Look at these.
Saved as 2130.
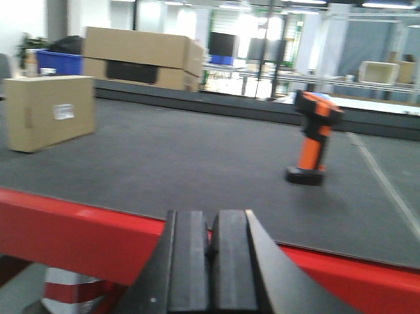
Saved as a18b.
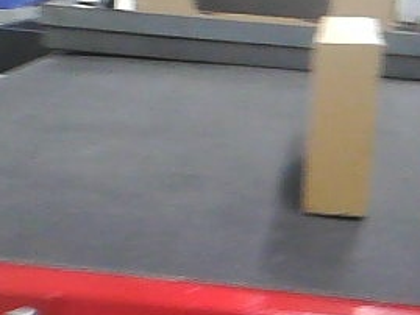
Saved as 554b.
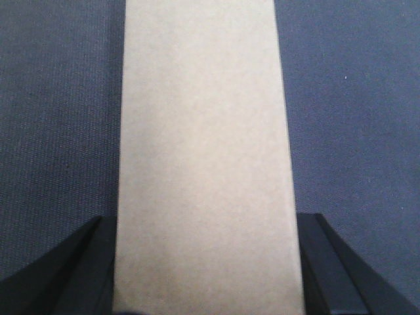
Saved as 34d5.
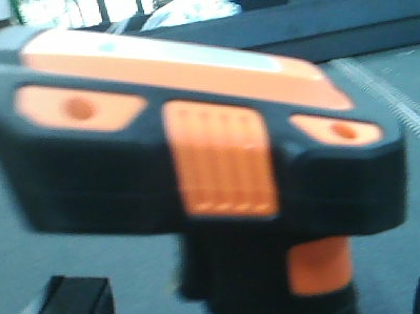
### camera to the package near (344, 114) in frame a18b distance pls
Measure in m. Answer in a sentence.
The depth is 0.557m.

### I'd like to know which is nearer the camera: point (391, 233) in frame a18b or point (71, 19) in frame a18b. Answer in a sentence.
Point (391, 233) in frame a18b is nearer the lens.

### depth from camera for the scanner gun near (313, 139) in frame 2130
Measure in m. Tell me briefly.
Around 0.654m.

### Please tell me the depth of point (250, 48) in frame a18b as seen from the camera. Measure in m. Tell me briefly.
Maybe 1.252m.

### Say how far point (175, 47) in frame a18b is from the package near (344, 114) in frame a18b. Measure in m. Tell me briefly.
Somewhere around 0.764m.

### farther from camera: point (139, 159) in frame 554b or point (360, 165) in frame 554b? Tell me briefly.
point (360, 165) in frame 554b

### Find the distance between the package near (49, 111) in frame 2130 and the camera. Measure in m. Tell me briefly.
Looks like 0.702m.

